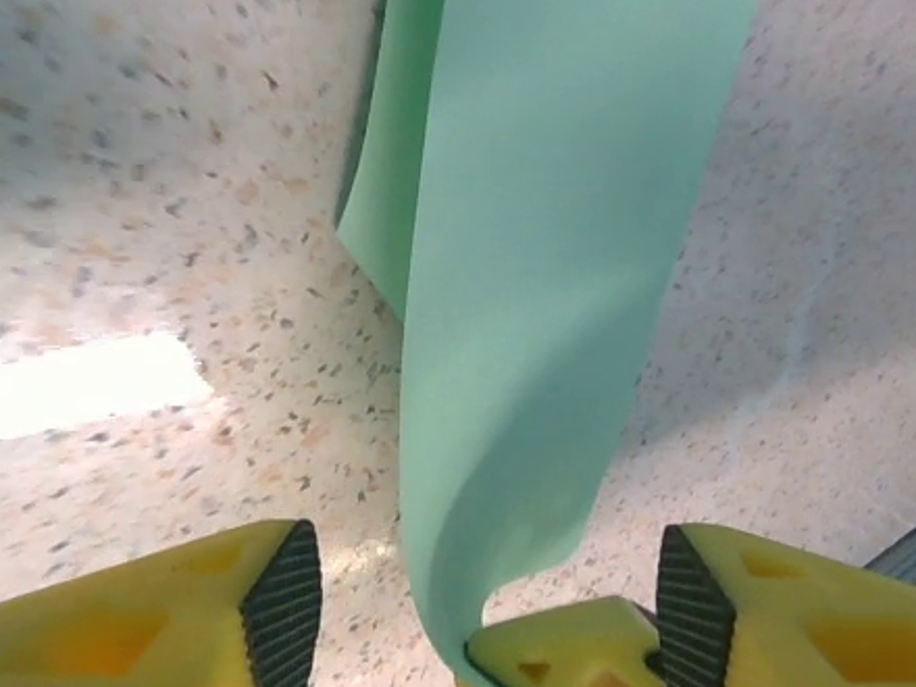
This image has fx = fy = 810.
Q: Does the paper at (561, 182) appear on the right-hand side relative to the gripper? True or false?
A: True
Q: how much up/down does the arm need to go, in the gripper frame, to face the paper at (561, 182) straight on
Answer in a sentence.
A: The TCP, moving up or down in the tool frame to center on the paper at (561, 182), needs to go 0.6 cm up.
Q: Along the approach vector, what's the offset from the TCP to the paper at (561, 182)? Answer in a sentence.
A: The paper at (561, 182) lies ahead of the gripper tips, along the gripper axis, by 10.3 cm.
